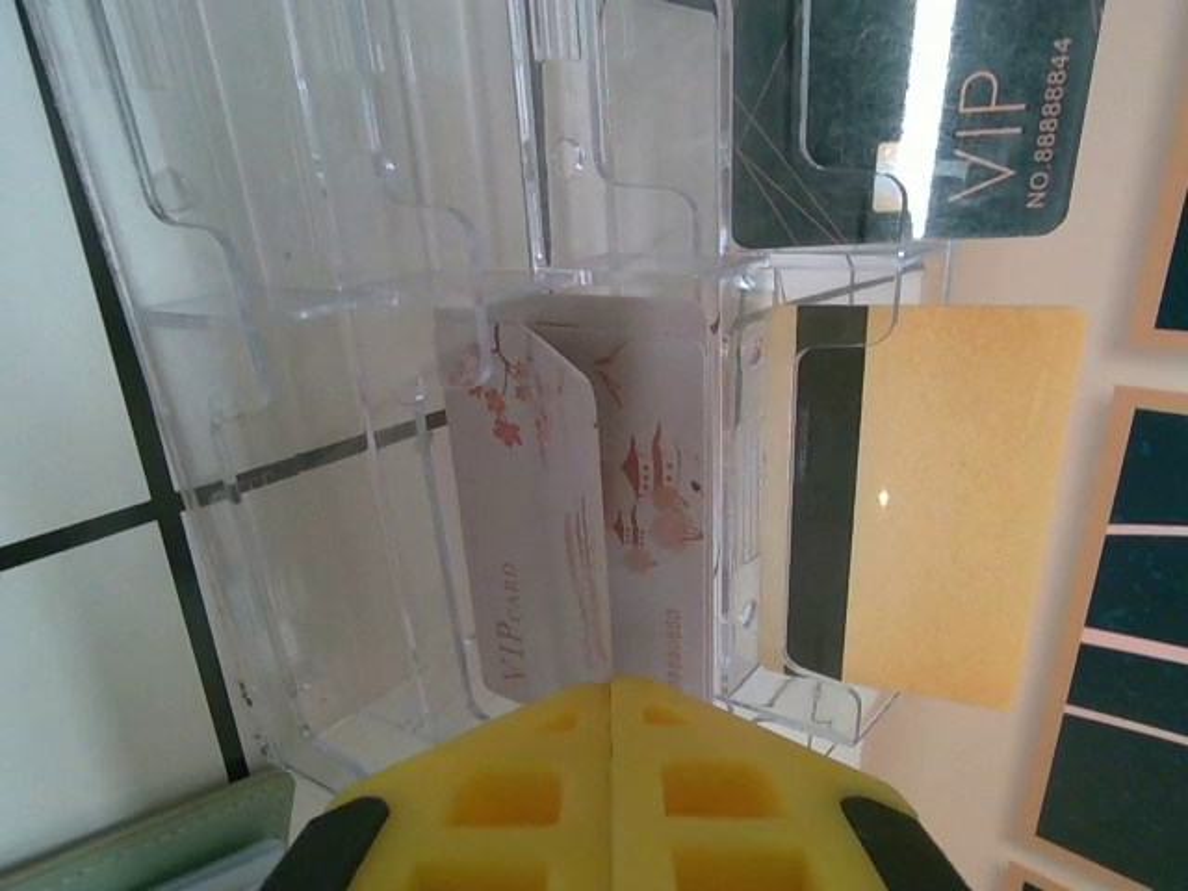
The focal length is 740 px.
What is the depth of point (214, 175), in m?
0.124
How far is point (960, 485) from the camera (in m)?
0.140
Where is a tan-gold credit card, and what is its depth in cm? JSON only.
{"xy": [914, 446], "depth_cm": 14.0}
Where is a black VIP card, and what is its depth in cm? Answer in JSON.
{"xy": [958, 103], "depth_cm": 11.4}
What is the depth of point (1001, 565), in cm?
14.2
